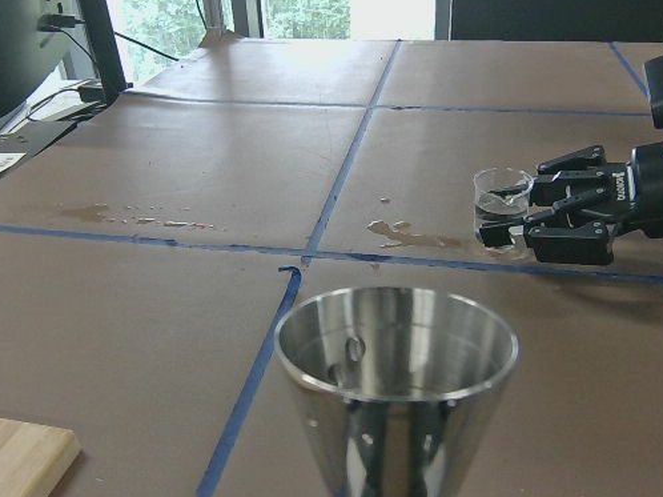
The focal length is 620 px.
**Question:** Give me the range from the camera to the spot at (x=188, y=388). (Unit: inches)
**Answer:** approx. 16.9 in

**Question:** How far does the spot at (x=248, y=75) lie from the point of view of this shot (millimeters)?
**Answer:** approx. 1059 mm

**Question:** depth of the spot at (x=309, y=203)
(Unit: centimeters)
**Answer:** approx. 65.2 cm

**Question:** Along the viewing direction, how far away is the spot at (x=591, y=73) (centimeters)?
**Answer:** approx. 98.8 cm

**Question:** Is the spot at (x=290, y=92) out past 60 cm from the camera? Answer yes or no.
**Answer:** yes

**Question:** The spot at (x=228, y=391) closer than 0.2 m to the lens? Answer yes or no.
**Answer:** no

